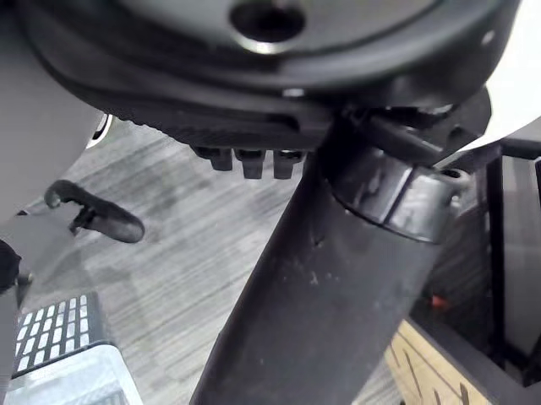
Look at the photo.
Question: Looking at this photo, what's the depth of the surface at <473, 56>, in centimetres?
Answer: 3.9 centimetres

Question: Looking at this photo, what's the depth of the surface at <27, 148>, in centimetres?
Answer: 10.0 centimetres

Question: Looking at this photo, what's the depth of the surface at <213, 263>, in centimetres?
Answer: 71.7 centimetres

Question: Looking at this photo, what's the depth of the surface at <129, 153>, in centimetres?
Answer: 56.5 centimetres

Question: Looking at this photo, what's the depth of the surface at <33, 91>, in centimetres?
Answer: 8.1 centimetres

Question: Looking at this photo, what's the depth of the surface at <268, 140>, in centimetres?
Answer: 7.0 centimetres

